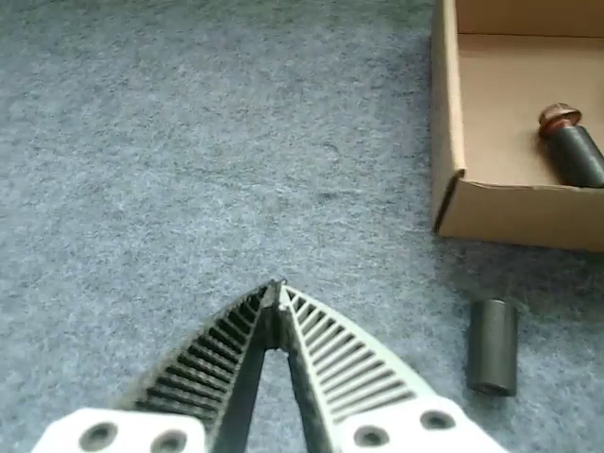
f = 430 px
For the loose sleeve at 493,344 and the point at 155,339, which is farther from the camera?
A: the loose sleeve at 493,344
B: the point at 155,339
B: the point at 155,339
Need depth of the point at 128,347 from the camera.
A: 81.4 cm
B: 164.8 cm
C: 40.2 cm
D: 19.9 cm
D: 19.9 cm
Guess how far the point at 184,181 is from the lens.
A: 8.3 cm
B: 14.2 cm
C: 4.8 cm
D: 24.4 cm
D: 24.4 cm
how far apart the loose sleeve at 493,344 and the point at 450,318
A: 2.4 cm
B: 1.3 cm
A: 2.4 cm
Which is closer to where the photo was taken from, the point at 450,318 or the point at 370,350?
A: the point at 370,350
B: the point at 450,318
A: the point at 370,350
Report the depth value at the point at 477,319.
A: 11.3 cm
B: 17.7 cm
B: 17.7 cm
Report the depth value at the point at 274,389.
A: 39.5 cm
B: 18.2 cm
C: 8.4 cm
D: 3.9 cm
B: 18.2 cm
